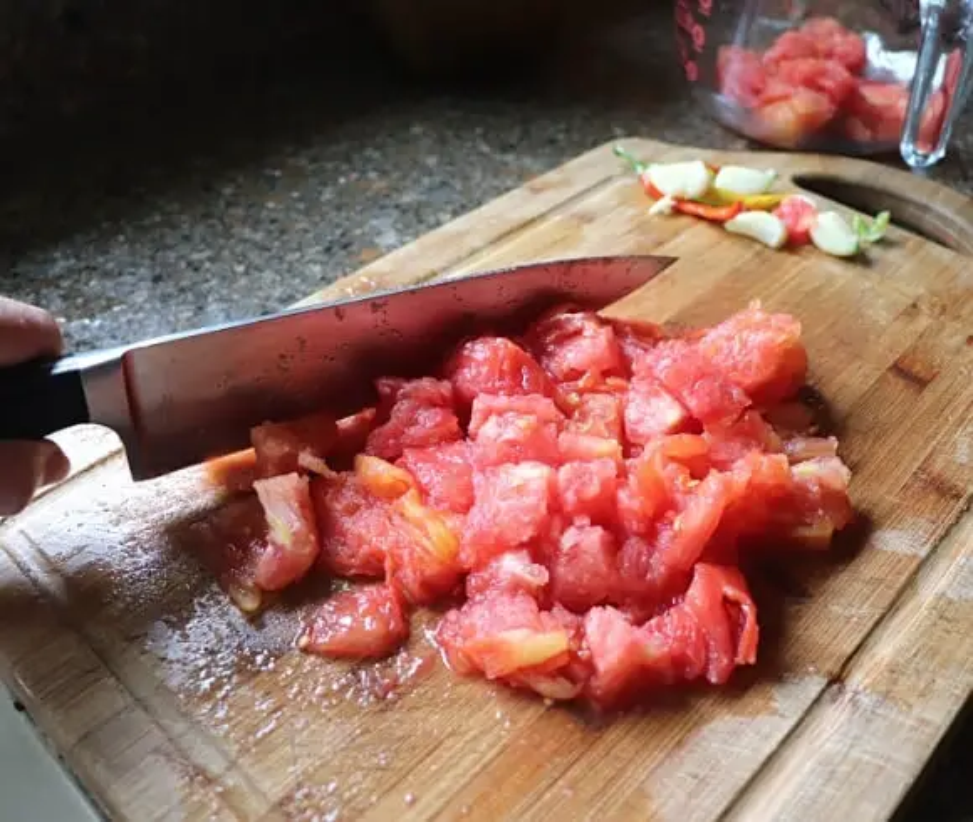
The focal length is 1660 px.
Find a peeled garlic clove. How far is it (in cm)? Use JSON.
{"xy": [759, 227], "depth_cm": 77.5}
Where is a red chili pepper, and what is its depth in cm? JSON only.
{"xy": [708, 210], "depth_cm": 79.4}
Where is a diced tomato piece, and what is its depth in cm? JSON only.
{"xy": [504, 636], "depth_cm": 57.8}
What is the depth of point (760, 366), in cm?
67.0
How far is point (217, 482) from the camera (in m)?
0.653
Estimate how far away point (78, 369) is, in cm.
59.5
